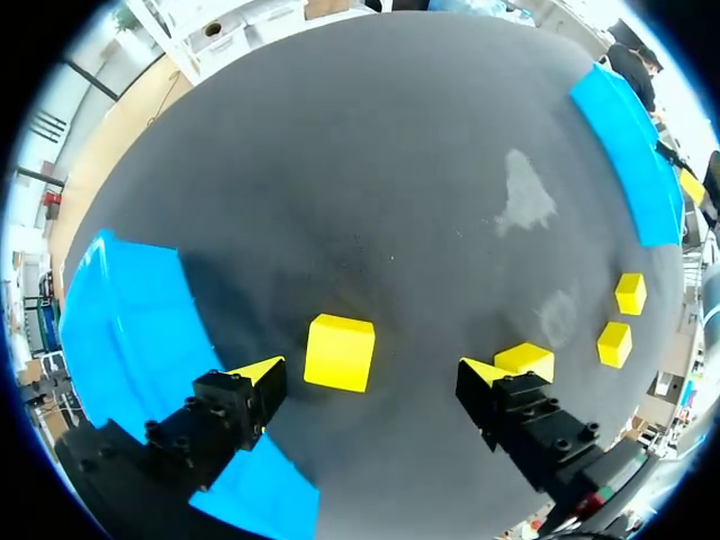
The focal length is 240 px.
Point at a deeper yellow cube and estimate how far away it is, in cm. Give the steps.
Pixel: (341, 342)
Edge pixels: (308, 347), (370, 357)
Span in pixels = sqrt((370 - 308)^2 + (357 - 347)^2) = 63 px
Real span ≈ 2.9 cm
Depth = focal length * real span / span in pixels = 240 * 2.9 / 63 = 11.0 cm
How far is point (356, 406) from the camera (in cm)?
13.1
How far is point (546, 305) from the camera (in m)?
0.140
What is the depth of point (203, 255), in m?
0.127
